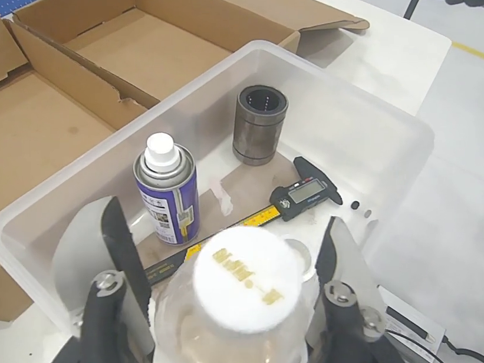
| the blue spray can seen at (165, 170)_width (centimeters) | 4.0 |
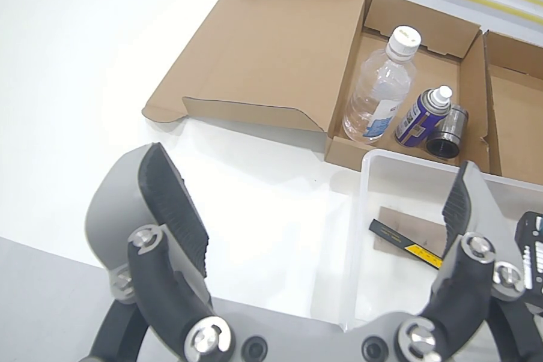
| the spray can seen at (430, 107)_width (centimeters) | 3.8 |
